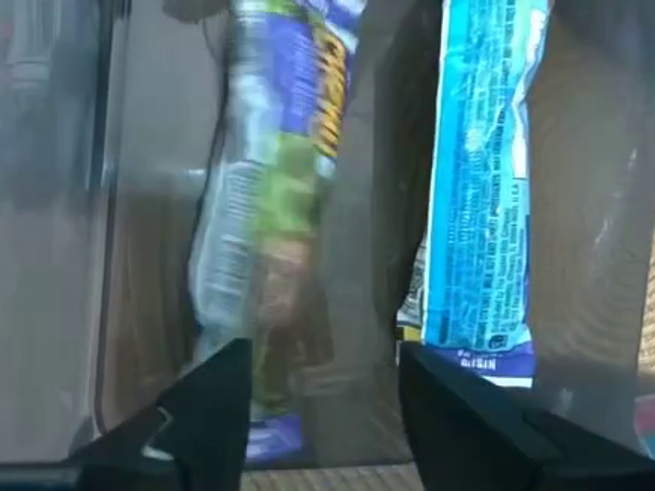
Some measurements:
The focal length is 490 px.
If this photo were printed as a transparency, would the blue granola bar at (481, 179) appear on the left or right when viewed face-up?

right

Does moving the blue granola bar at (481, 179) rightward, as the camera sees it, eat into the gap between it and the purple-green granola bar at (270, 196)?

no

